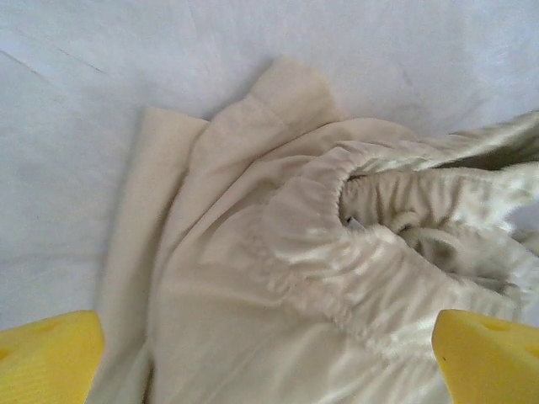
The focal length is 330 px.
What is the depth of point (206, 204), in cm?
13.8
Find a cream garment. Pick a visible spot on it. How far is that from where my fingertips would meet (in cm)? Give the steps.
Where the fingertips would meet: at (267, 328), depth ≈ 9.3 cm
Cream garment: at (242, 292), depth ≈ 13.3 cm
Ahead = object depth - fingertip depth = 13.3 - 9.3 = 4.0 cm
Right of the fingertips ≈ -1.0 cm
Down from the fingertips ≈ 0.1 cm
Total distance = √(ahead² + right² + down²) = √(4.0² + (-1.0)² + 0.1²) = 4.1 cm
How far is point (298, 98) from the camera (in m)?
0.148
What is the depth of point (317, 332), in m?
0.130
